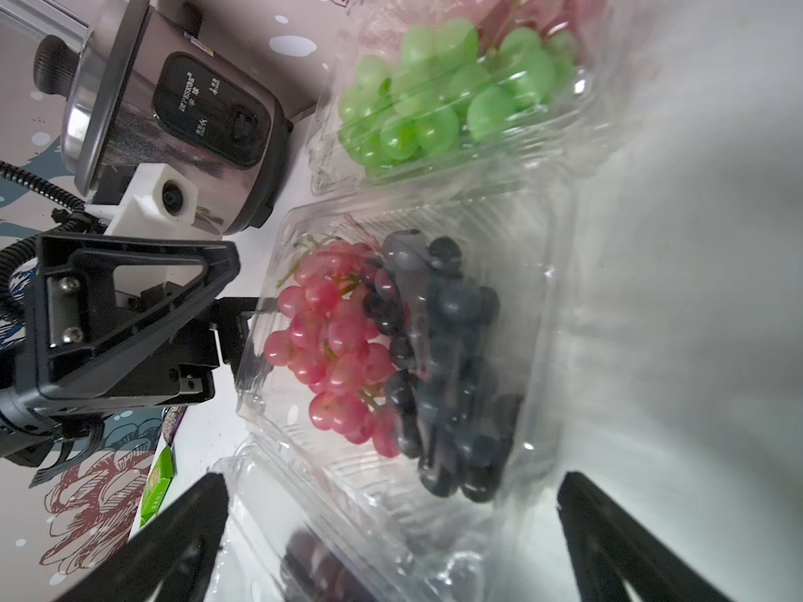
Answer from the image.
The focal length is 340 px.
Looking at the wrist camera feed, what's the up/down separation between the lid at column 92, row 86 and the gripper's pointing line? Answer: Up 11 cm
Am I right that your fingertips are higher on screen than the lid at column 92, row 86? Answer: No
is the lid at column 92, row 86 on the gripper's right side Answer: No
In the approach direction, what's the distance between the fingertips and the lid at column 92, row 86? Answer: 27 cm
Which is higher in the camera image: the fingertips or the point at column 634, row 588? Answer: The fingertips
